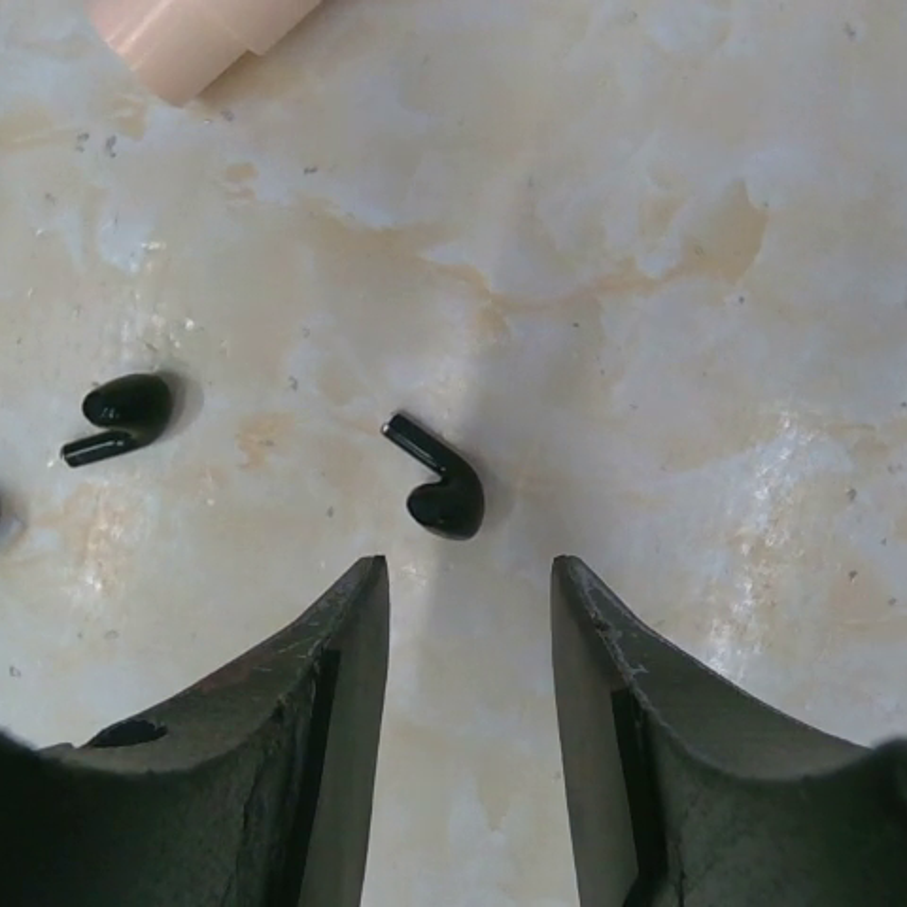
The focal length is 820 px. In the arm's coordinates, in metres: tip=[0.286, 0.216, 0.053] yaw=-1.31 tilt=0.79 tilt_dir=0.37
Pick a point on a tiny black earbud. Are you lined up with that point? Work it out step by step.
Tiny black earbud: at (127, 407)
Where the gripper would land if it went straight down: (490, 535)
Offset right in the image: about -0.078 m
Offset up in the image: about 0.029 m
Image right, in the arm's axes = (cos(yaw), sin(yaw)) = (cos(-1.31), sin(-1.31)) = (0.258, -0.966)
Image up, in the arm's axes = (-sin(yaw), cos(yaw)) = (0.966, 0.258)
Move = offset right * image right + offset up * image up = -0.078 * (0.258, -0.966) + 0.029 * (0.966, 0.258) = (0.008, 0.083) m
New position = tip + move = (0.286, 0.216) + (0.008, 0.083) = (0.294, 0.299) m
Distance to move = sqrt(0.008^2 + 0.083^2) = 0.083 m
Lined up (within 0.02 m)? 0.083 >= 0.02, so no
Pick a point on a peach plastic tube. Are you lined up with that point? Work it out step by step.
Peach plastic tube: at (176, 38)
Where the gripper would land if it went straight down: (490, 535)
Offset right in the image: about -0.057 m
Offset up in the image: about 0.100 m
Image right, in the arm's axes = (cos(yaw), sin(yaw)) = (cos(-1.31), sin(-1.31)) = (0.258, -0.966)
Image up, in the arm's axes = (-sin(yaw), cos(yaw)) = (0.966, 0.258)
Move = offset right * image right + offset up * image up = -0.057 * (0.258, -0.966) + 0.100 * (0.966, 0.258) = (0.082, 0.081) m
New position = tip + move = (0.286, 0.216) + (0.082, 0.081) = (0.368, 0.297) m
Distance to move = sqrt(0.082^2 + 0.081^2) = 0.115 m
Lined up (within 0.02 m)? 0.115 >= 0.02, so no
